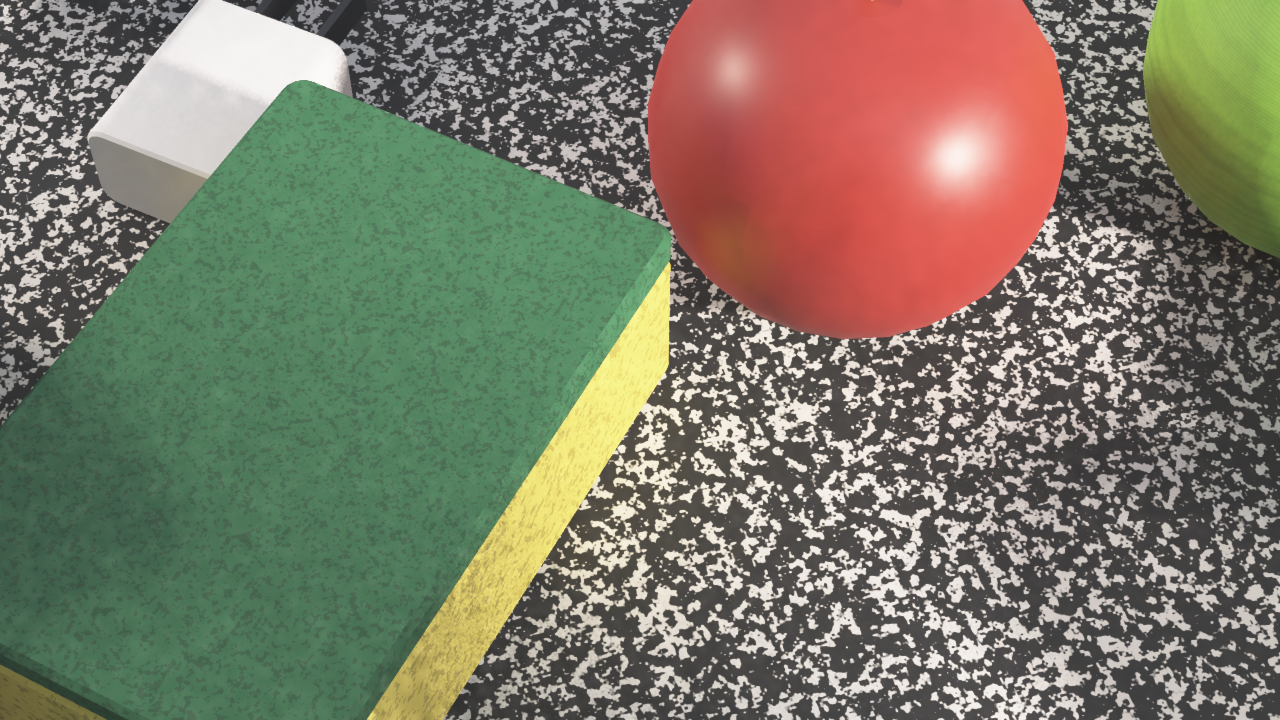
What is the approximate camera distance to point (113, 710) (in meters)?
0.291

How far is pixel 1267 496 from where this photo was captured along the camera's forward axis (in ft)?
1.151

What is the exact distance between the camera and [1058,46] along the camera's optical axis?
0.407 meters

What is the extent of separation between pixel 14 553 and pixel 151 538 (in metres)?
0.019

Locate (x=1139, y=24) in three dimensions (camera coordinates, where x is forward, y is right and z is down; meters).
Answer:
(0.411, 0.092, -0.062)

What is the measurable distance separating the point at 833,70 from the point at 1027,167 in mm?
34

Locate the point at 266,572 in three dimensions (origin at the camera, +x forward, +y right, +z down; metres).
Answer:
(0.302, -0.051, 0.029)

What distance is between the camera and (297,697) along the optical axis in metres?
0.291

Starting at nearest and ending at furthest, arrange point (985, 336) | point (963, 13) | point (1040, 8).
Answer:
point (963, 13) → point (985, 336) → point (1040, 8)

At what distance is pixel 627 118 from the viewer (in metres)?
0.397

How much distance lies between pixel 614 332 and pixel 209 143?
8.5 cm

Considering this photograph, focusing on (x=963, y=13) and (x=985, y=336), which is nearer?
(x=963, y=13)

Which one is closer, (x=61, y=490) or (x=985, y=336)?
(x=61, y=490)

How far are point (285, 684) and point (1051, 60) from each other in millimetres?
150

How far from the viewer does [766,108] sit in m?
0.326

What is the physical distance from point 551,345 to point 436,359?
1.7 cm

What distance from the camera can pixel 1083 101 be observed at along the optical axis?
400 millimetres

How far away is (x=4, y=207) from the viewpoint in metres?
0.385

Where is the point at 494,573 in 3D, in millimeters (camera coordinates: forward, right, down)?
(321, -21, 31)

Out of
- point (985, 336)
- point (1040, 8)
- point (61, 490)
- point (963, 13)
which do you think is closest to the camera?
point (61, 490)

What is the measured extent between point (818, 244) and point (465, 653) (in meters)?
0.079

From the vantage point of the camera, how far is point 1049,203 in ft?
1.138
